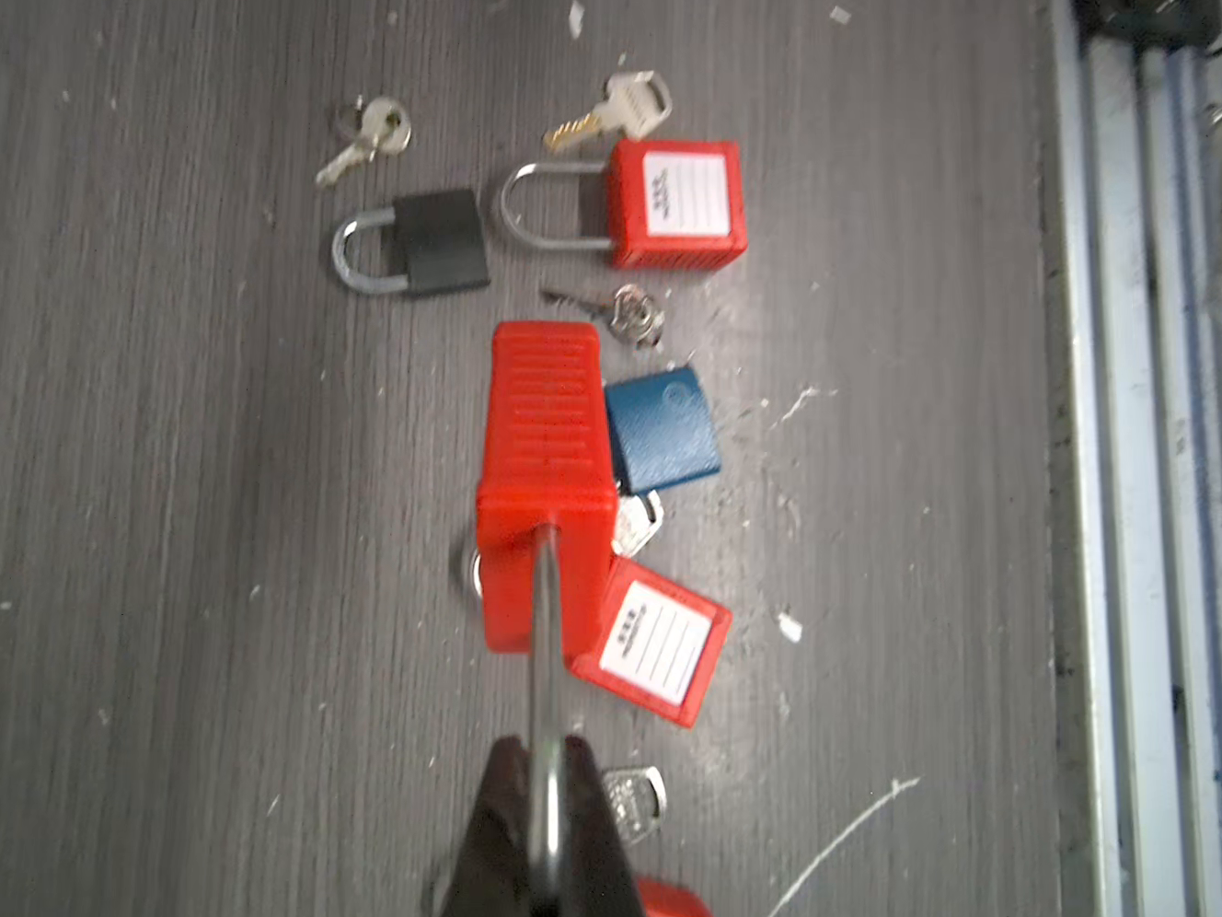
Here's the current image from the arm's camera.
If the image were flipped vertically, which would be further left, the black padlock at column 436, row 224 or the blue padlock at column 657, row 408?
the black padlock
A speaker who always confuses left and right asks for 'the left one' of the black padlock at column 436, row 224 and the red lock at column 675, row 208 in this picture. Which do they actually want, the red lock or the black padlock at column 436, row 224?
the red lock
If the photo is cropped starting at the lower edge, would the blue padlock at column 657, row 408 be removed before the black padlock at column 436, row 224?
yes
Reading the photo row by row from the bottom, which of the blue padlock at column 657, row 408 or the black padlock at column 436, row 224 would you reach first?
the blue padlock
